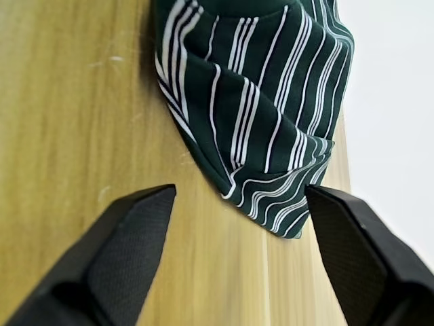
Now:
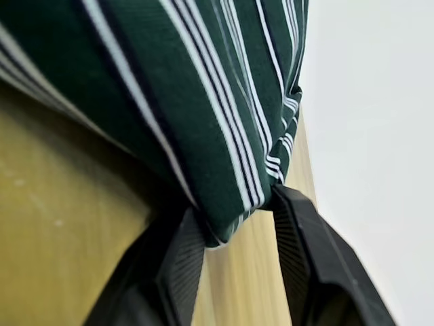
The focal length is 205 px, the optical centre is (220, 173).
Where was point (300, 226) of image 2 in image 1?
on the gripper
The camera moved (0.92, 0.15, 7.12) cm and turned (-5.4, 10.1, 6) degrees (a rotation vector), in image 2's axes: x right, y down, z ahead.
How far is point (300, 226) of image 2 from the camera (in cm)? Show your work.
Same point in image 1: it moves with the camera, so can't triangulate
Estimated depth ≈ 6.3 cm
